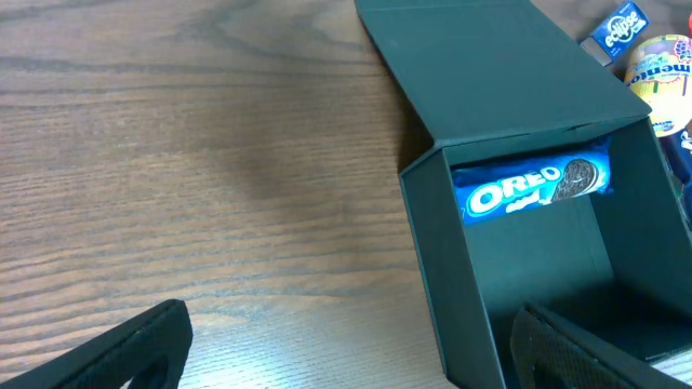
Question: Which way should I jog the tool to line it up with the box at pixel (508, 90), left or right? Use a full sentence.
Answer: To grasp the box at pixel (508, 90), the jaws have to slide right.

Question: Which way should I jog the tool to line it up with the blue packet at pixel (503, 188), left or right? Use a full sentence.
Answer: To grasp the blue packet at pixel (503, 188), the jaws have to slide right.

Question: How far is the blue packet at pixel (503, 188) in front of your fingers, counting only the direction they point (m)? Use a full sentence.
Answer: The along-axis distance from the fingertips to the blue packet at pixel (503, 188) works out to 0.191 metres.

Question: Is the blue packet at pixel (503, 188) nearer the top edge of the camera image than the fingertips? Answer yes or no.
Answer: Yes.

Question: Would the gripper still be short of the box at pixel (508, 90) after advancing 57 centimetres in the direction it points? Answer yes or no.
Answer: no

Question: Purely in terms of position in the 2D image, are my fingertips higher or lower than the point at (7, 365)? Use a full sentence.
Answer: The fingertips are higher in the 2D image.

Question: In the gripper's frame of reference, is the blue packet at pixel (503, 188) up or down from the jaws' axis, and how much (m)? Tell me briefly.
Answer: You'd move 0.050 metres down.

